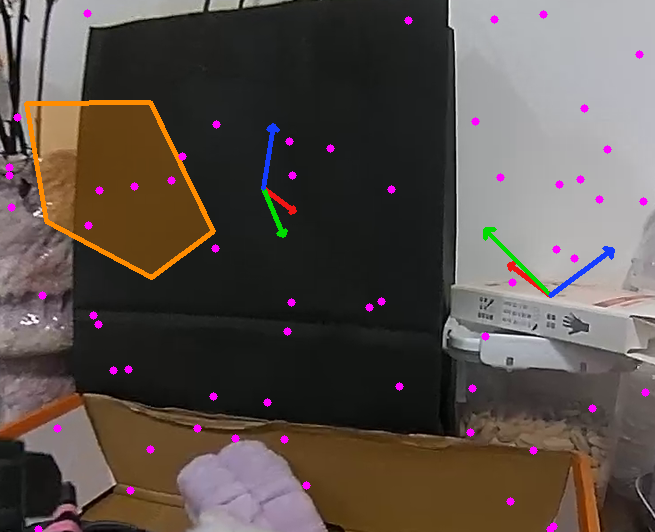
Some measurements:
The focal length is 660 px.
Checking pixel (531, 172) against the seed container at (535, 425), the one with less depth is the seed container at (535, 425).
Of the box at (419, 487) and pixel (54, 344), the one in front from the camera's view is the box at (419, 487).
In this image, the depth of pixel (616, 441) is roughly 14.5 inches.
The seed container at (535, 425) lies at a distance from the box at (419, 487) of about 3.3 inches.
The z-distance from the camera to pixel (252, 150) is 15.6 inches.
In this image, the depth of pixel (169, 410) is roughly 16.1 inches.
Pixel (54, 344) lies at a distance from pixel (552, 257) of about 14.4 inches.
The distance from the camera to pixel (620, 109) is 17.3 inches.
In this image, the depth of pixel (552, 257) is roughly 18.3 inches.
